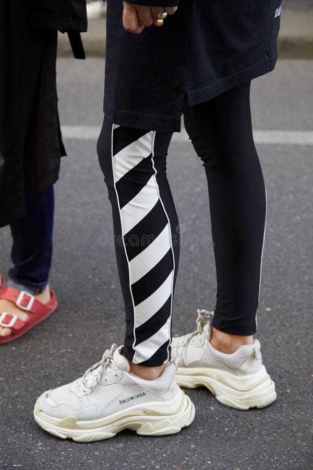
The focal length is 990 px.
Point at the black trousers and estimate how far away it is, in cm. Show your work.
Location: (160, 220)
Endpoints: (166, 360), (202, 103)
Size in the image = √((202 − 166)² + (360 − 103)²) = 260 px
True size ≈ 51.0 cm
Depth = focal length × true size ÷ size in the image = 990 × 51.0 ÷ 260 = 194.2 cm
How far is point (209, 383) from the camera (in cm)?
213.6
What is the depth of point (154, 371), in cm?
199.2
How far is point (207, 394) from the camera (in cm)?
215.6
